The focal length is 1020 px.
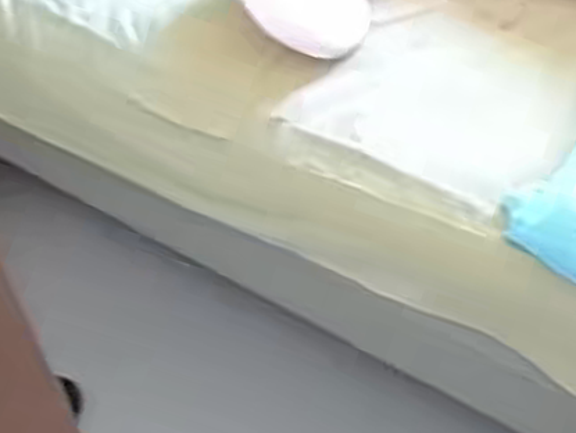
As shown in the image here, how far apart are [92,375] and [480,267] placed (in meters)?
0.49

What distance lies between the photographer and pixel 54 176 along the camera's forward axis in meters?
1.07

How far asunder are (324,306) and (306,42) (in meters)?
0.40

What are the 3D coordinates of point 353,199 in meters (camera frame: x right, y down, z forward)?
(0.082, -0.021, 1.276)

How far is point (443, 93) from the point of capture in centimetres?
138.9

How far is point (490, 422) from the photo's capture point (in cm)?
134.3

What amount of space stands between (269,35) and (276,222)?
1.134 ft

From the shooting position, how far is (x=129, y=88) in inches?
58.92

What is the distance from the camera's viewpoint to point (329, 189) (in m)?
1.27

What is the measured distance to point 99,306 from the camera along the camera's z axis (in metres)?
1.17

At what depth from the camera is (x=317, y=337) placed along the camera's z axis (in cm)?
130.3

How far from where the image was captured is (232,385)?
50.22 inches

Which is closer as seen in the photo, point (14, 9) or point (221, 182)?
point (221, 182)

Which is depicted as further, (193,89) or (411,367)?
(193,89)

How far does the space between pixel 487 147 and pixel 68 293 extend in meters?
0.56

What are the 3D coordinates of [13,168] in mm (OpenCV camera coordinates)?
(-268, -47, 1036)

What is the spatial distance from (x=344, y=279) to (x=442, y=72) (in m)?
0.34

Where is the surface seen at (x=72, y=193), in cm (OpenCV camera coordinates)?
(-22.2, -2.3, 109.1)

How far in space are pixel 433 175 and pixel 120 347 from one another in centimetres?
44.2

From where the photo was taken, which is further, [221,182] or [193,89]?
[193,89]

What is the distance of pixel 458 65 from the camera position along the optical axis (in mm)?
1427
